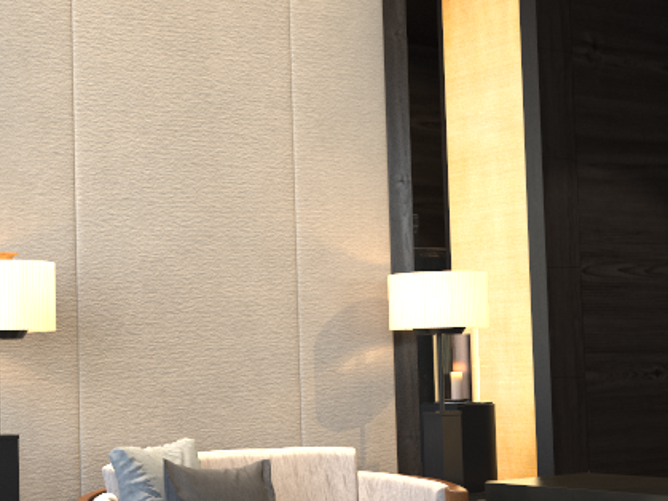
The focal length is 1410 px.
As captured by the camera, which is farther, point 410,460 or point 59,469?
point 410,460

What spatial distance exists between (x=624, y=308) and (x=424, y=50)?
4.07m

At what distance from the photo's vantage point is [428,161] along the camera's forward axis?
1420 cm

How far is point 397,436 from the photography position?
5669 mm

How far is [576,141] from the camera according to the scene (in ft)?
36.6

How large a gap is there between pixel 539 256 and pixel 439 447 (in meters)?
5.67

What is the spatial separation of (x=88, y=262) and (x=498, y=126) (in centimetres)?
677

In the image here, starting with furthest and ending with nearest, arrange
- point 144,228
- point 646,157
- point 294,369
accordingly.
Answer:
1. point 646,157
2. point 294,369
3. point 144,228

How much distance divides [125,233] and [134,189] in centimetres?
17

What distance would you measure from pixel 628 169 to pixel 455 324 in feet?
21.7

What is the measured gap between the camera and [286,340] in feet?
17.5

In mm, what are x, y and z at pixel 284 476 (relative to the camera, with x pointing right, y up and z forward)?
(-178, -806, 5035)

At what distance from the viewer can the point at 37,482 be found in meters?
4.63

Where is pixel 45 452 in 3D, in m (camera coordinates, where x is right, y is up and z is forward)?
(-0.97, -0.68, 4.66)

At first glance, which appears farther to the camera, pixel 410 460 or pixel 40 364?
pixel 410 460

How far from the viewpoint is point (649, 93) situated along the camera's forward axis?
11.8 metres

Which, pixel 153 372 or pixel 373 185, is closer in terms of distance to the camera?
pixel 153 372

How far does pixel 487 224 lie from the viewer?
11241 millimetres

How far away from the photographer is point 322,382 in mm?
5437

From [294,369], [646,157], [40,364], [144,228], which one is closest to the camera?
[40,364]

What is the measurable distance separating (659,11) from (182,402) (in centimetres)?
801

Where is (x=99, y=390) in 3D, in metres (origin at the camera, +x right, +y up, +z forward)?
(-0.81, -0.48, 4.81)

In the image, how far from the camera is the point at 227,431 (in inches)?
202
